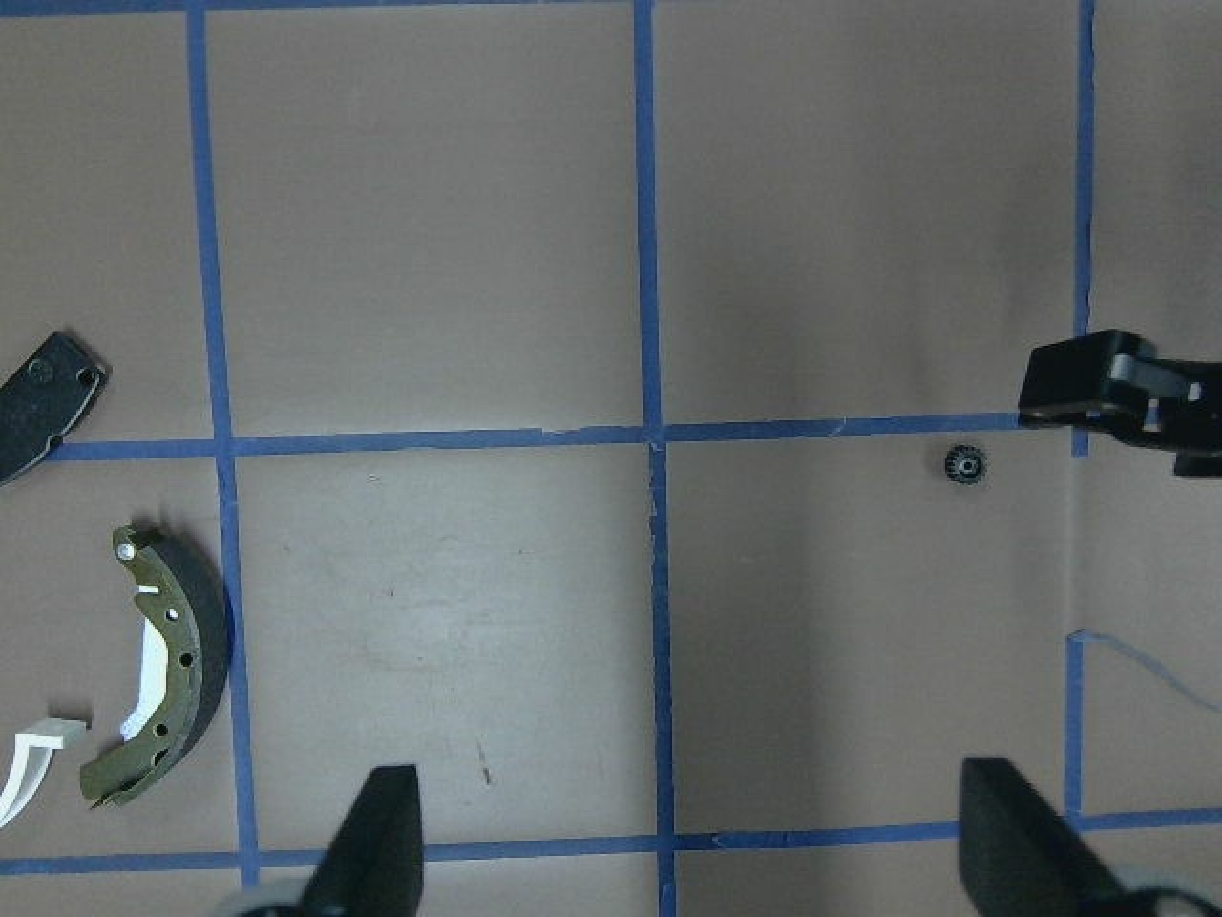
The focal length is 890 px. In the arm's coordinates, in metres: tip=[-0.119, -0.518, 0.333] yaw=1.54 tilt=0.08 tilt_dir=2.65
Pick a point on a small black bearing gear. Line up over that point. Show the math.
Small black bearing gear: pixel (965, 463)
Going straight down, the gripper lands at: (622, 539)
Gap right in the image ≈ 0.193 m
Gap up in the image ≈ 0.039 m
Image right, in the arm's axes = (cos(yaw), sin(yaw)) = (cos(1.54), sin(1.54)) = (0.031, 1.000)
Image up, in the arm's axes = (-sin(yaw), cos(yaw)) = (-1.000, 0.031)
Move = gap right · image right + gap up · image up = 0.193 · (0.031, 1.000) + 0.039 · (-1.000, 0.031) = (-0.033, 0.194) m
Goal = tip + move = (-0.119, -0.518) + (-0.033, 0.194) = (-0.152, -0.324) m
Length of the move = √((-0.033)² + 0.194²) = 0.197 m
Lined up already (within 0.02 m)? 0.197 ≥ 0.02, so no
